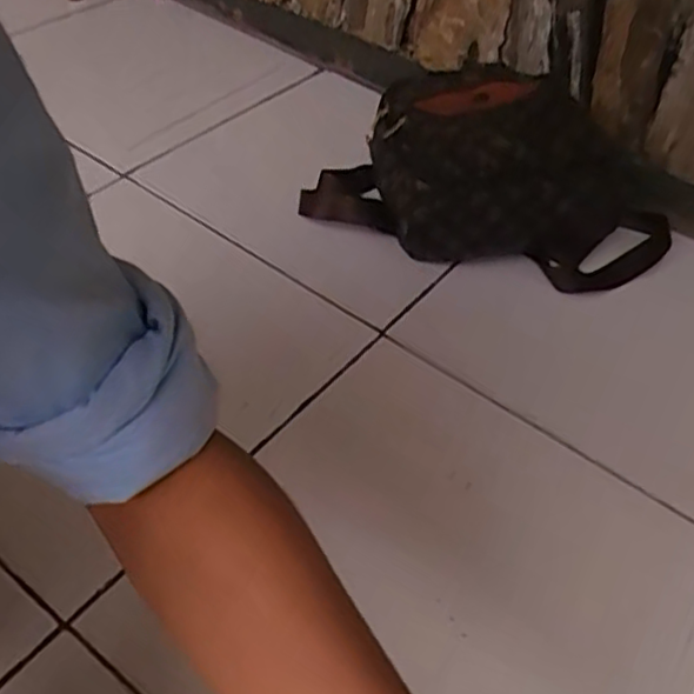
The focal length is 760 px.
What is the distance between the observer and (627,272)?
863mm

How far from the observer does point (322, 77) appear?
1.110m

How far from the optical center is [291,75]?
3.738ft

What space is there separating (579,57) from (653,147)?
6.35 inches

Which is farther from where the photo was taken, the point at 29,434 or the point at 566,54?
the point at 566,54

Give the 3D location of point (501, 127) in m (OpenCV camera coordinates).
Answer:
(0.167, -0.236, 0.806)

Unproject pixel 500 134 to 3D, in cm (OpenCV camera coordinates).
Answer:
(16.5, -22.8, 80.4)

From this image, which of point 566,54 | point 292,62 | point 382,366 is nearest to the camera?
point 382,366

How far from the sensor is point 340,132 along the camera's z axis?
109.8cm

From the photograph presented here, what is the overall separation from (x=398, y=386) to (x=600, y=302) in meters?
0.259

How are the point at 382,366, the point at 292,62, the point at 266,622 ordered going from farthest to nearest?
the point at 292,62
the point at 382,366
the point at 266,622

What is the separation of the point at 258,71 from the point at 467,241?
0.538 metres

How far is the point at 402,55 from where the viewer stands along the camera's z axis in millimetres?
1024

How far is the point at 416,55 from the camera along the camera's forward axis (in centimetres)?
101.0

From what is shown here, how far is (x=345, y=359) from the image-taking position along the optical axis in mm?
806

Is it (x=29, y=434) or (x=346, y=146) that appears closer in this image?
(x=29, y=434)

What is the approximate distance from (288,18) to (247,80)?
0.408 feet

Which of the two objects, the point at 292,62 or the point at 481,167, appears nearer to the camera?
the point at 481,167

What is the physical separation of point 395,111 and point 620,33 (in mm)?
269

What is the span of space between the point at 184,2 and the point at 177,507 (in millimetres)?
1097

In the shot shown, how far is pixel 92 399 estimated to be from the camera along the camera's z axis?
0.256 m

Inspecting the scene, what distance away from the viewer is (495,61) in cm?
94.4

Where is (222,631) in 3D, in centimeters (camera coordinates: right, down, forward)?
(-4.1, 9.4, 25.8)
